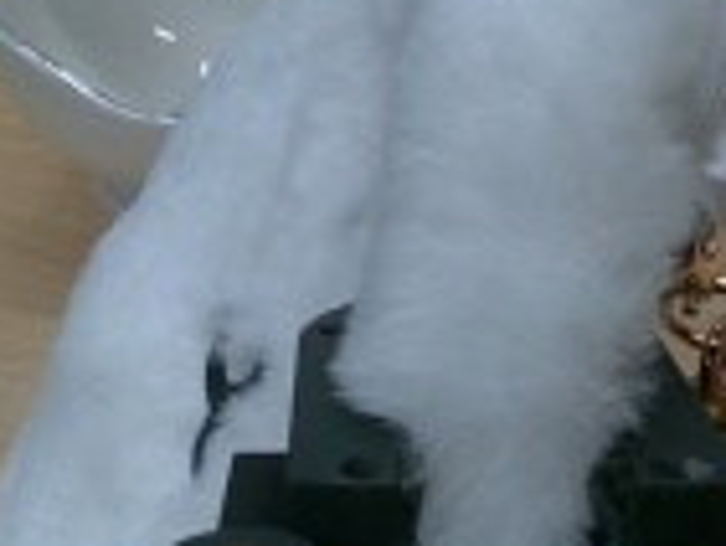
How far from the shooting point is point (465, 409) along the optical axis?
0.083 metres

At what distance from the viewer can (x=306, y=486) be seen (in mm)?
78

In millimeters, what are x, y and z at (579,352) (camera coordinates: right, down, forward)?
(17, 6, 86)

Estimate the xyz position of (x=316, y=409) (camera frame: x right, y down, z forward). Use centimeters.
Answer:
(-0.4, 1.1, 8.7)

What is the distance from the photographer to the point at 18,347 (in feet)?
1.120

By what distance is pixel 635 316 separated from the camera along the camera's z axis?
0.294ft

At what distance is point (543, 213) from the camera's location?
0.090 m

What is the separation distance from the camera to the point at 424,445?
0.083 metres

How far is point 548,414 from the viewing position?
83mm

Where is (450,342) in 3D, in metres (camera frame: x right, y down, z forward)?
(0.007, 0.005, 0.086)

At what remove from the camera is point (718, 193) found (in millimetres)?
298

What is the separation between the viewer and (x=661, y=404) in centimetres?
8.8
